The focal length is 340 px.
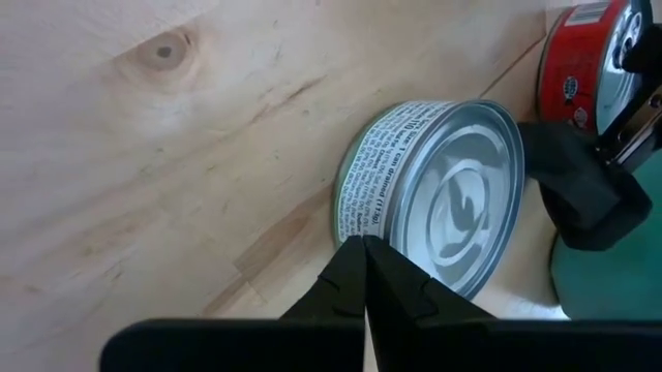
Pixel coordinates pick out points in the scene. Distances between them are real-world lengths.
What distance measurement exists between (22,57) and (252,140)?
53mm

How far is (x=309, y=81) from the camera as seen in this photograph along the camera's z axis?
0.359 ft

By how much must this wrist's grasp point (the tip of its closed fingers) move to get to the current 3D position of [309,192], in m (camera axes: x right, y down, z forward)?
(-0.019, -0.018, 0.012)

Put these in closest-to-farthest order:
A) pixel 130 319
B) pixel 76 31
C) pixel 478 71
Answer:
1. pixel 76 31
2. pixel 130 319
3. pixel 478 71

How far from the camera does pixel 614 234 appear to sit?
6.60 inches

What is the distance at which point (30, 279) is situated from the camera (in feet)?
0.252

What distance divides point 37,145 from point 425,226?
106 mm

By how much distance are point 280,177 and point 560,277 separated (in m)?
0.289

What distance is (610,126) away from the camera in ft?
0.544

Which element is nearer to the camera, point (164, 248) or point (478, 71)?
point (164, 248)

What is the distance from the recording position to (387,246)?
3.77 inches

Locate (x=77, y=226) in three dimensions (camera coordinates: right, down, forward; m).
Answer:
(-0.062, 0.009, 0.080)

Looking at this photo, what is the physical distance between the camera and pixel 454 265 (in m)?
0.128

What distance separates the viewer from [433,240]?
0.117 m

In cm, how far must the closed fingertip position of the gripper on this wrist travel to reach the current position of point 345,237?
0.8

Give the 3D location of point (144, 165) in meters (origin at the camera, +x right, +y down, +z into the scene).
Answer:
(-0.049, -0.006, 0.086)

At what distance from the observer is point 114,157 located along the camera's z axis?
81 millimetres

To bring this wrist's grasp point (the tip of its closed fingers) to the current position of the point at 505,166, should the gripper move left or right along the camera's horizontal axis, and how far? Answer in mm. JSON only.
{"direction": "right", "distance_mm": 57}

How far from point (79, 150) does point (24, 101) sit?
0.013 meters

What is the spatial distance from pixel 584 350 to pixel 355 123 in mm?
101

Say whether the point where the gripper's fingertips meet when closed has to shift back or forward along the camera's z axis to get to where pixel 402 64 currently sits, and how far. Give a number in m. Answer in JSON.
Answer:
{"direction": "forward", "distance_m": 0.024}

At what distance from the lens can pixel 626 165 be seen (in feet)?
0.544

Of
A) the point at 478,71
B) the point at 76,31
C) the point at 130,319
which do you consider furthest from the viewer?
the point at 478,71

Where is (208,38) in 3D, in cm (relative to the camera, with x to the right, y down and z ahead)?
(-3.3, -4.0, 8.8)

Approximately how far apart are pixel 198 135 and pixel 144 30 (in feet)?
0.091

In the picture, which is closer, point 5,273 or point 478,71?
point 5,273

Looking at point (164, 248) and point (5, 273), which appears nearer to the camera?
point (5, 273)
